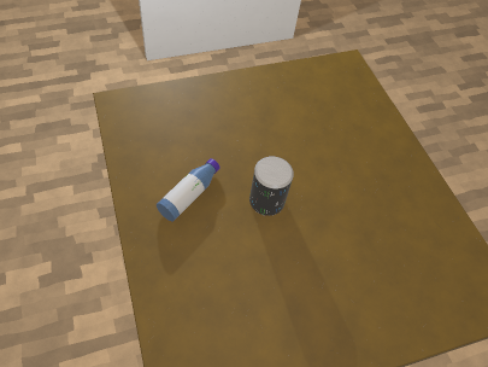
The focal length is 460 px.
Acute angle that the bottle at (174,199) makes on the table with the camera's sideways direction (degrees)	53
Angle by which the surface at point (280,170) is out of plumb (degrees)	90
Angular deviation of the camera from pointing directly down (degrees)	34
